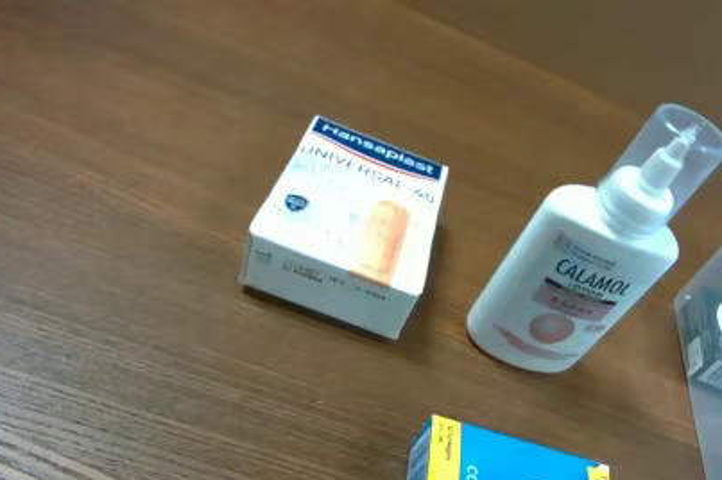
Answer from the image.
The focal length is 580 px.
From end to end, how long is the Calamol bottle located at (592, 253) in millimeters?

139 mm.

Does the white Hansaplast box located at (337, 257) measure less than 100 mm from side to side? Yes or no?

Yes.

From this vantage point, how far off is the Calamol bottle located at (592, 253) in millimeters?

239 mm.

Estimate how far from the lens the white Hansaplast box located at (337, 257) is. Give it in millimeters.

255 mm.

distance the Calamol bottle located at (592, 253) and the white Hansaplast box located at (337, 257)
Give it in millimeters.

108 mm.

